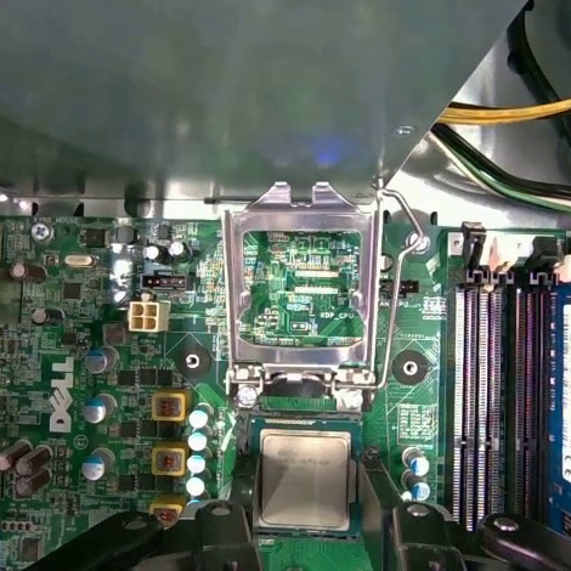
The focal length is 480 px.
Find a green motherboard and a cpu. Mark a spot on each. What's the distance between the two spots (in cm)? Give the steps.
Green motherboard: at (429, 413), depth: about 16.7 cm
Cpu: at (306, 478), depth: about 15.9 cm
Gap across the image: about 4.7 cm
Depth gap = 16.7 - 15.9 = 0.8 cm
Straight-line distance = sqrt(gap across the image^2 + depth gap^2) = sqrt(4.7^2 + 0.8^2) = 4.8 cm
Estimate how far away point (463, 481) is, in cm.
16.2
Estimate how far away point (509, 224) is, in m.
0.176
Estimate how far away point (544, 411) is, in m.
0.159
